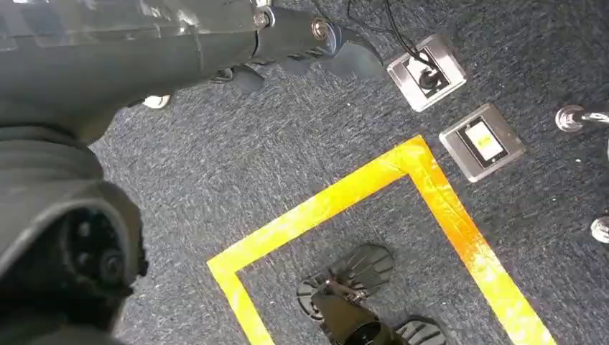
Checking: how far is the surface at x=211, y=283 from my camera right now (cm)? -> approx. 84.0cm
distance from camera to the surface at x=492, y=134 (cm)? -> approx. 61.6cm
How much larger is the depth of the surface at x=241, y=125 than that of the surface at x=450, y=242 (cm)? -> approx. 14.0cm
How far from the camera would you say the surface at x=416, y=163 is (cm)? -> approx. 66.5cm
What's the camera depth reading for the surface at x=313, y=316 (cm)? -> approx. 74.4cm
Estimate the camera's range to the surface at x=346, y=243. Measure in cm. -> approx. 72.0cm
